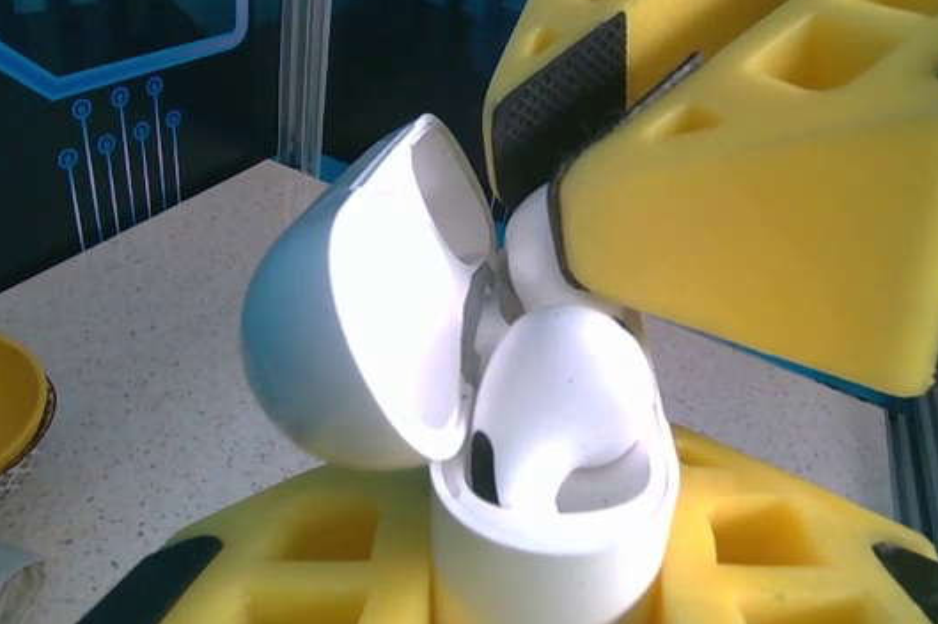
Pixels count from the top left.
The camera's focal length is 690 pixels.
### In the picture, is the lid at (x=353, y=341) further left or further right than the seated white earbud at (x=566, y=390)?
Left

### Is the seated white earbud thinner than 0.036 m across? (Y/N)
Y

